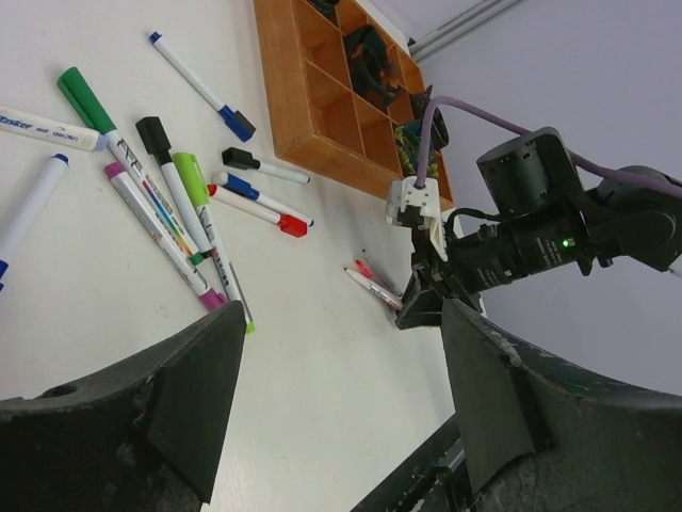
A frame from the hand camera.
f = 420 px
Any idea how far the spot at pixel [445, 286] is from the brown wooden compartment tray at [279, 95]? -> They're about 9.6 in apart.
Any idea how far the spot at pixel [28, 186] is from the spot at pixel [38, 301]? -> They're about 2.4 in apart.
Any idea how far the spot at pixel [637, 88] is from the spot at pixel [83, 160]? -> They're about 32.1 in apart.
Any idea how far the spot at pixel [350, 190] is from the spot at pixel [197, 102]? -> They're about 8.2 in apart.
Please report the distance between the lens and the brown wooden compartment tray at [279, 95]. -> Depth: 15.8 in.
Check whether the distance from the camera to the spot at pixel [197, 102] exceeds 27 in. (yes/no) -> no
